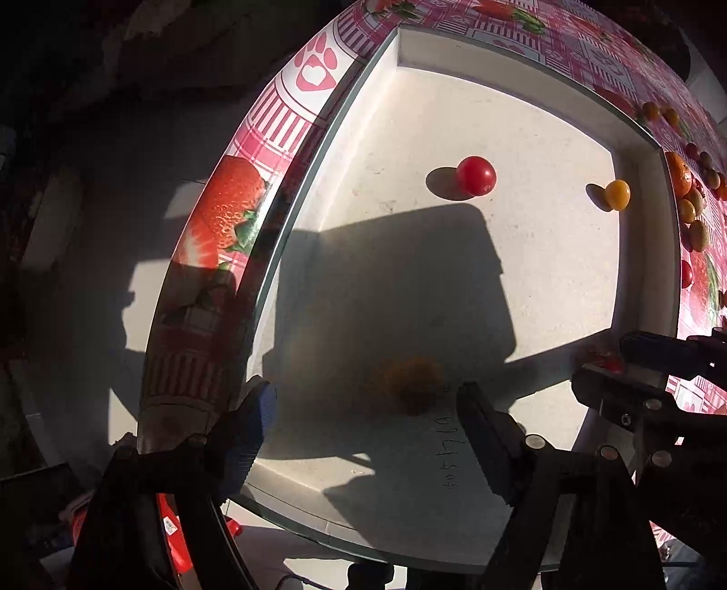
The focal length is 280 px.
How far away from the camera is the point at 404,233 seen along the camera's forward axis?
0.438ft

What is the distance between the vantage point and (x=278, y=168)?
0.443 ft

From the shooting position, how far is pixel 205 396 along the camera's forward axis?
13.9cm

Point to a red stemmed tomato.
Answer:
(602, 359)

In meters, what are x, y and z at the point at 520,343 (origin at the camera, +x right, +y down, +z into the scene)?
(0.077, 0.017, 0.123)

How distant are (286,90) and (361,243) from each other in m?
0.10

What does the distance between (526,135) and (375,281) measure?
0.451ft

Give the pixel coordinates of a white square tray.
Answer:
[645,254]

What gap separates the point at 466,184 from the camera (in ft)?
0.40

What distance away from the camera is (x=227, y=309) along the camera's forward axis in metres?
0.14

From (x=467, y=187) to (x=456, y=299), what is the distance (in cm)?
5.6

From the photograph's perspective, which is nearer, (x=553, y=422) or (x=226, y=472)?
(x=226, y=472)

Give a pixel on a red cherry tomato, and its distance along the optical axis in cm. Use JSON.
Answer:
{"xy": [476, 176], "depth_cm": 11.6}

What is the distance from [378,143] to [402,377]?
127 mm

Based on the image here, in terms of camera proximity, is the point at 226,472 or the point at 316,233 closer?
the point at 226,472

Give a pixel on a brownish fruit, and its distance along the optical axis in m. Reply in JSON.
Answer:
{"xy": [411, 379], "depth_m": 0.128}

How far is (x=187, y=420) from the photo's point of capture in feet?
0.43

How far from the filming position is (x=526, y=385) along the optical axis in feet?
0.40

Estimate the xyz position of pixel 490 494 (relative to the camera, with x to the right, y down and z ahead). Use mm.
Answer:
(69, 102, 118)

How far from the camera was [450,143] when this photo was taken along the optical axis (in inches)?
5.31
